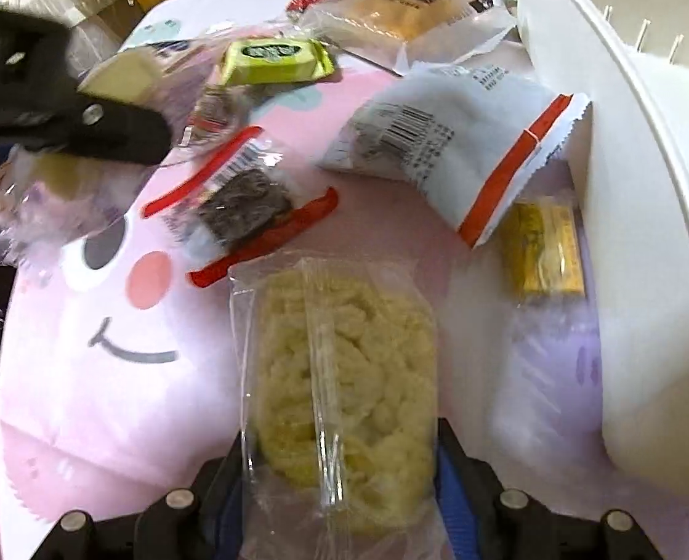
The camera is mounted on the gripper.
Work out how far the white bin at [652, 211] is from the camera's viewpoint. A rough figure will do.
Answer:
Approximately 77 millimeters
Camera-to-gold pack at [540, 248] range? A rough figure will do.
Answer:
Approximately 143 millimeters
Where along the depth axis is the dark bar at [245, 206], counting from the camera? A rough figure will do.
Answer:
Approximately 174 millimeters
How far away does pixel [314, 472] sit from the point where this was shot? A rough figure will do.
Answer:
Approximately 86 millimeters
What is the depth value of pixel [166, 470]? A rough figure will do.
Answer:
Approximately 155 millimeters
Can you estimate how far the gold pack at [540, 248] is from the white bin at [652, 211]? A rough figure will do.
Answer:
Approximately 66 millimeters
Pixel [352, 207] — depth? A rough figure will do.
Answer:
Approximately 186 millimeters
